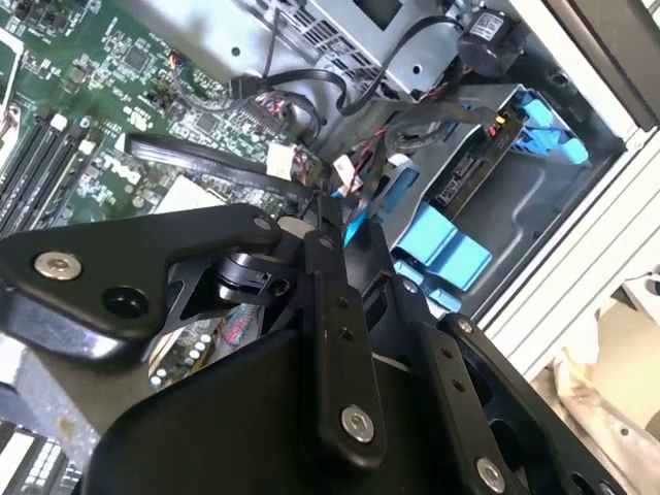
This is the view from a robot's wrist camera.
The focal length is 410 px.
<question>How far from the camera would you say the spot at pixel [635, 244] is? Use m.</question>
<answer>0.459 m</answer>
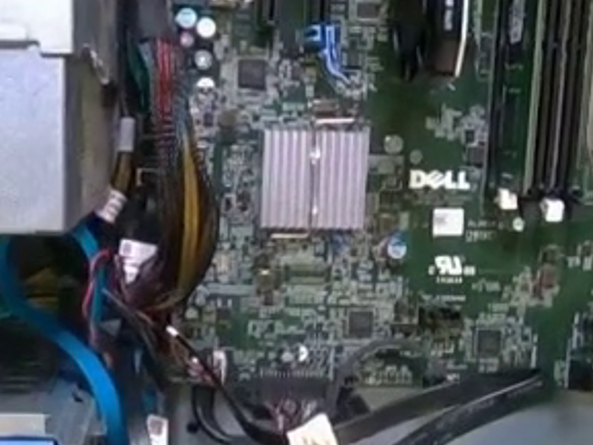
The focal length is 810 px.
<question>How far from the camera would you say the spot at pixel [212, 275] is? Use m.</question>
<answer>0.347 m</answer>
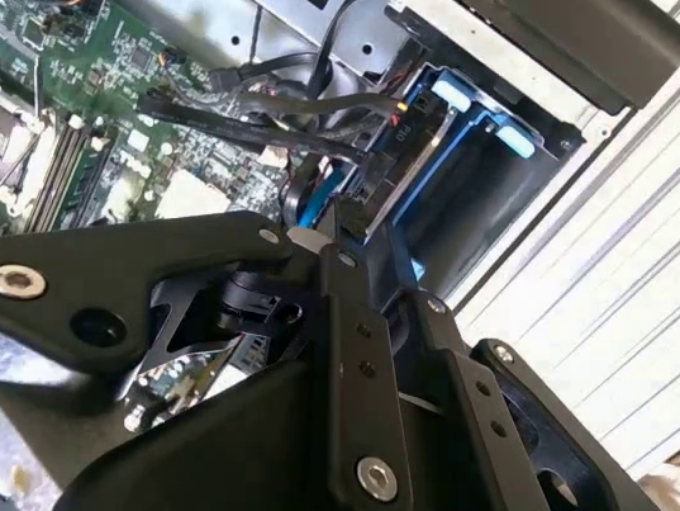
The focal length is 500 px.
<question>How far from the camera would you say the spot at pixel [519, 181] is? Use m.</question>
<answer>0.242 m</answer>
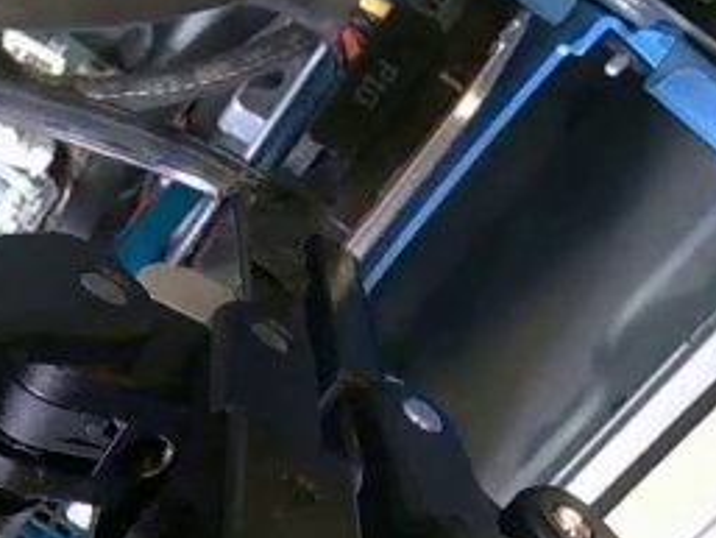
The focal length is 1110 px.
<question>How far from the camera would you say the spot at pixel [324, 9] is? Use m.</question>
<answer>0.155 m</answer>
